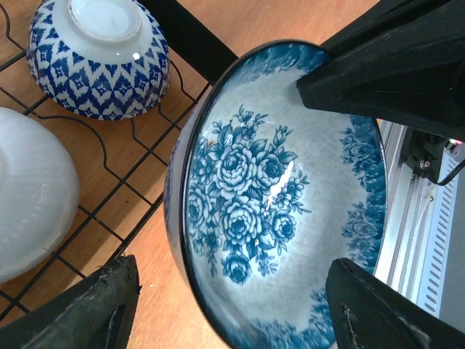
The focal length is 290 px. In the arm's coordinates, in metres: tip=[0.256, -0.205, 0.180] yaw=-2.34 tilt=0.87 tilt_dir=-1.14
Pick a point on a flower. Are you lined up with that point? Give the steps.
Flower: pixel (236, 267)
Going straight down, the gripper lands at: (208, 272)
Gap right in the image ≈ 0.017 m
Gap up in the image ≈ 0.003 m
Image right, in the arm's axes = (cos(yaw), sin(yaw)) = (cos(-2.34), sin(-2.34)) = (-0.696, -0.718)
Image up, in the arm's axes = (-sin(yaw), cos(yaw)) = (0.718, -0.696)
Move = gap right · image right + gap up · image up = 0.017 · (-0.696, -0.718) + 0.003 · (0.718, -0.696) = (-0.010, -0.014) m
Target = tip + move = (0.256, -0.205) + (-0.010, -0.014) = (0.246, -0.219) m
Distance to move = √((-0.010)² + (-0.014)²) = 0.017 m
Lined up (within 0.02 m)? 0.017 < 0.02, so yes
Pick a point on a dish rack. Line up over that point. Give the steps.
Dish rack: pixel (167, 123)
Going straight down, the gripper lands at: (208, 272)
Gap right in the image ≈ -0.002 m
Gap up in the image ≈ 0.141 m
Image right, in the arm's axes = (cos(yaw), sin(yaw)) = (cos(-2.34), sin(-2.34)) = (-0.696, -0.718)
Image up, in the arm's axes = (-sin(yaw), cos(yaw)) = (0.718, -0.696)
Move = gap right · image right + gap up · image up = -0.002 · (-0.696, -0.718) + 0.141 · (0.718, -0.696) = (0.103, -0.097) m
Target = tip + move = (0.256, -0.205) + (0.103, -0.097) = (0.359, -0.302) m
Distance to move = √(0.103² + (-0.097)²) = 0.141 m
Lined up before moving (within 0.02 m)? 0.141 ≥ 0.02, so no
